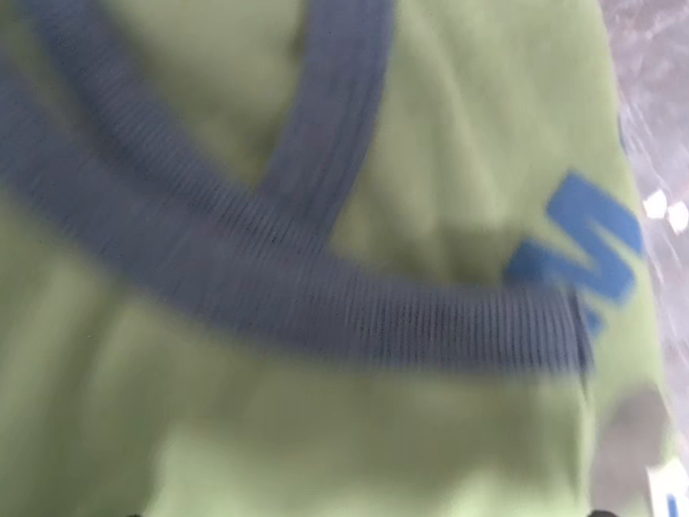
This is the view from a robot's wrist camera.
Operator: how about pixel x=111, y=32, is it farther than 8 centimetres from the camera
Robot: Yep.
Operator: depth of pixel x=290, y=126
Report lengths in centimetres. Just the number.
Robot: 10.6
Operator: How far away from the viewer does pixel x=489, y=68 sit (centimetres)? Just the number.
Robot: 10.8
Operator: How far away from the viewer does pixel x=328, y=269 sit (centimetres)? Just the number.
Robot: 10.3
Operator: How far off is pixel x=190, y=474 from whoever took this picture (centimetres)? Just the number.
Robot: 9.9
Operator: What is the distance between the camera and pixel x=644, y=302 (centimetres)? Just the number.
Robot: 11.1
